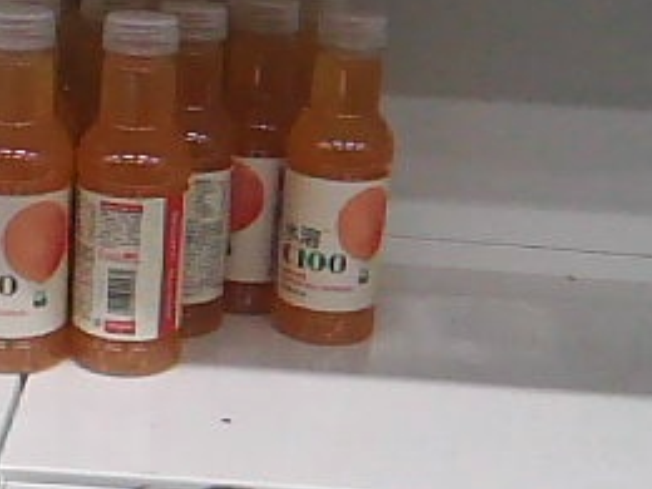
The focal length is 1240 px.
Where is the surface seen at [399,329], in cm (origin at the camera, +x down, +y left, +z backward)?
(5.4, -4.5, -78.7)

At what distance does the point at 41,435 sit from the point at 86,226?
0.378ft

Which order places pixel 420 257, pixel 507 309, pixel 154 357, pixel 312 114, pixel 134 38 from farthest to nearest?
pixel 420 257 > pixel 507 309 > pixel 312 114 > pixel 154 357 > pixel 134 38

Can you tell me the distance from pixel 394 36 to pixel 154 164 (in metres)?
0.28

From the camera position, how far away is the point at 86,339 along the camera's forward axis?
0.67 m

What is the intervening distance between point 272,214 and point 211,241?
0.05m

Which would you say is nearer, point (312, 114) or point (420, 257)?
point (312, 114)

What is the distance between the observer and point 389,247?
2.964 feet

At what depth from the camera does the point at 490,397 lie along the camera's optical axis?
2.320 feet

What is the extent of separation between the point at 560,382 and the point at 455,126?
224 millimetres

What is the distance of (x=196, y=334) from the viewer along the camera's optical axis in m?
0.74

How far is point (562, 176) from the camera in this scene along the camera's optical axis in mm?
900

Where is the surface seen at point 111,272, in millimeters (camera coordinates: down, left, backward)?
(15, 114, -655)

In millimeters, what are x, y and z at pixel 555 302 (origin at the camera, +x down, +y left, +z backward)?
(40, -154, -866)

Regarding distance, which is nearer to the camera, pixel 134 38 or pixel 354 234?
pixel 134 38

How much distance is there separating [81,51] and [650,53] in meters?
0.41

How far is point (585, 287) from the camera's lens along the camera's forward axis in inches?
35.43

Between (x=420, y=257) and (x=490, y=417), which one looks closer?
(x=490, y=417)

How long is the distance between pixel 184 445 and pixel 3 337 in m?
0.12

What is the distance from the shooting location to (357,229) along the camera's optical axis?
73.0 cm

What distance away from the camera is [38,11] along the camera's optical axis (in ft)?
2.04

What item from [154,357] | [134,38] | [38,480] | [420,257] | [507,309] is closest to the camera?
[38,480]

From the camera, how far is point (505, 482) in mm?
616
